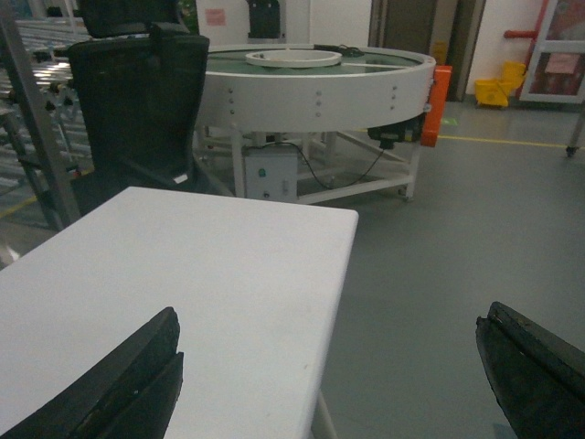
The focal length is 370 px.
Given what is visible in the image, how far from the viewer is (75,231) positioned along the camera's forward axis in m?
0.646

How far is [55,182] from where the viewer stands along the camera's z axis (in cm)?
107.4

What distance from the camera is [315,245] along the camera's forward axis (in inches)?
23.72

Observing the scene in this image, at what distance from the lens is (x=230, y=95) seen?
64.32 inches

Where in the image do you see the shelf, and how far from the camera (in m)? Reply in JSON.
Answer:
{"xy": [41, 136], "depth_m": 1.002}

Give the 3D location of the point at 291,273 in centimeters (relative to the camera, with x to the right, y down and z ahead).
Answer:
(-1.4, 6.5, 53.7)

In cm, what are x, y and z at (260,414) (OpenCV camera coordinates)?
(-3.7, 17.3, 34.2)

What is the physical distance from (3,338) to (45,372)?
0.297 ft

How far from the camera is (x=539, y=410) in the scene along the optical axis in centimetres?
8.1

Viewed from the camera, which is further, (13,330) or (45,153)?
(45,153)

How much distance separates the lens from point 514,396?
0.089 m

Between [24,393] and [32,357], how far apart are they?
0.163 ft

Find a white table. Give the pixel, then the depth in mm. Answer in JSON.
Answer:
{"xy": [210, 274], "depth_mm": 534}

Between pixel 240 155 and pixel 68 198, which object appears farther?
pixel 240 155

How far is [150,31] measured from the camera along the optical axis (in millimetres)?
1085

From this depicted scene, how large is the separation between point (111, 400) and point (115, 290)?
0.487 meters

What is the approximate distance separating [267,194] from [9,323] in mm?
1500

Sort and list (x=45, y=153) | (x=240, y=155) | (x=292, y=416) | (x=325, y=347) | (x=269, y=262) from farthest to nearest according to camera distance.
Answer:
1. (x=240, y=155)
2. (x=45, y=153)
3. (x=269, y=262)
4. (x=325, y=347)
5. (x=292, y=416)

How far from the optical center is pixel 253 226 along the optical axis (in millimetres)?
655
